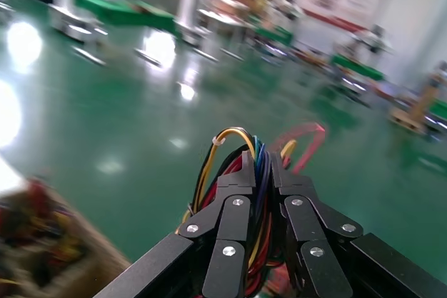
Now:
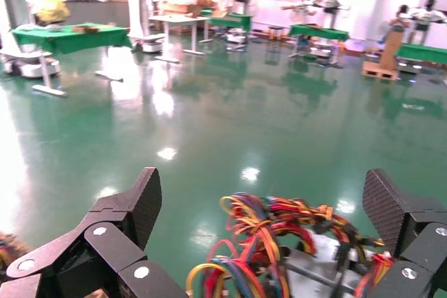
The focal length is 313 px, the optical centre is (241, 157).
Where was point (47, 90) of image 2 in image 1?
[86, 54]
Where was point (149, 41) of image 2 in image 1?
[193, 33]
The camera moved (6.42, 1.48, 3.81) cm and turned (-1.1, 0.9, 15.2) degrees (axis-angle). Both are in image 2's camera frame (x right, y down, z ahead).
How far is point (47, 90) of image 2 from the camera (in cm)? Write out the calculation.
In image 1: (86, 54)
Lens distortion: small
Corrected for the turn = (86, 54) rotated by (1.1, -0.9, -15.2) degrees = (56, 92)
Disparity in x = 56 - 47 = 9 px, too small to triangulate
Depth by eye: about 261.8 cm
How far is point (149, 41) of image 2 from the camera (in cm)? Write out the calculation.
In image 1: (193, 33)
Lens distortion: small
Corrected for the turn = (193, 33) rotated by (1.1, -0.9, -15.2) degrees = (156, 43)
Disparity in x = 156 - 149 = 7 px, too small to triangulate
Depth by eye: about 390.6 cm
